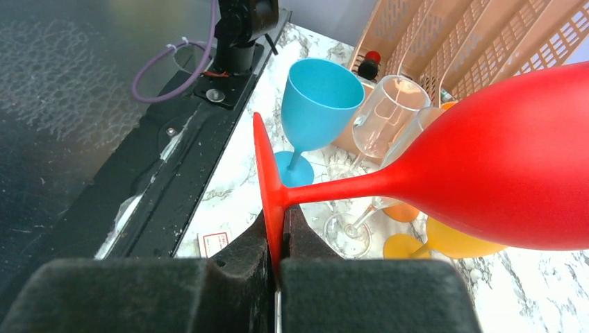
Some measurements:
Give the depth of the bowl at (515, 167) relative to the camera. I need it in centimeters. Tell me briefly.

Maybe 10.4cm.

what is the distance from camera to pixel (310, 78) minus the distance to pixel (192, 266)
I need it in centimeters. Tell me briefly.

Pixel (310, 78) is farther by 31.5cm.

Do you think pixel (318, 288) or pixel (501, 106) is closer to the camera? Tell me briefly.

Pixel (318, 288), it seems.

